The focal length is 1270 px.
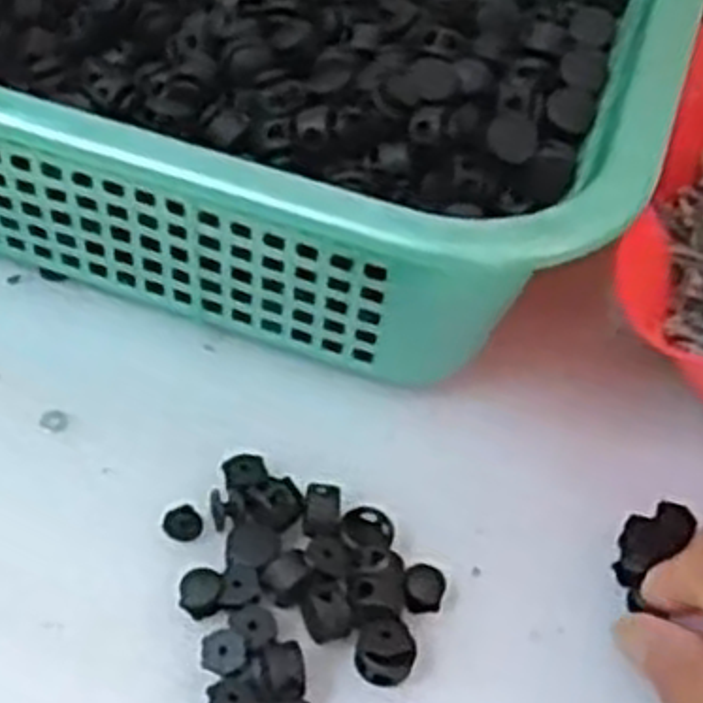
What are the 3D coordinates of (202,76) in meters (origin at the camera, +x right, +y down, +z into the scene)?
(-0.053, -0.097, 0.448)

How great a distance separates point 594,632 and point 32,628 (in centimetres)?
17.1

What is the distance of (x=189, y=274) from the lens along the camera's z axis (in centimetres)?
42.1

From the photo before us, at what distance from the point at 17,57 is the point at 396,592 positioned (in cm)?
24.2

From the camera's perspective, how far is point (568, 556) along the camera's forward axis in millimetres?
415

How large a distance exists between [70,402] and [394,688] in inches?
5.75

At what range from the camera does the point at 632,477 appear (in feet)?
1.419

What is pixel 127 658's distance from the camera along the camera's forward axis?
0.369 m

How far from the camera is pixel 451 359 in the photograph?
0.437 m

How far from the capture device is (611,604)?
1.330 ft

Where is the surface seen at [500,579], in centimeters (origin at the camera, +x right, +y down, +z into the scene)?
(4.6, 7.2, 40.5)

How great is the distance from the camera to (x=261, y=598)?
38.0 centimetres

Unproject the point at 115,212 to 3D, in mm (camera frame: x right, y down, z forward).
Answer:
(-77, -45, 409)

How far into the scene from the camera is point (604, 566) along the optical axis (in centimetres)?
41.4

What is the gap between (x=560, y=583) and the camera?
0.408 metres
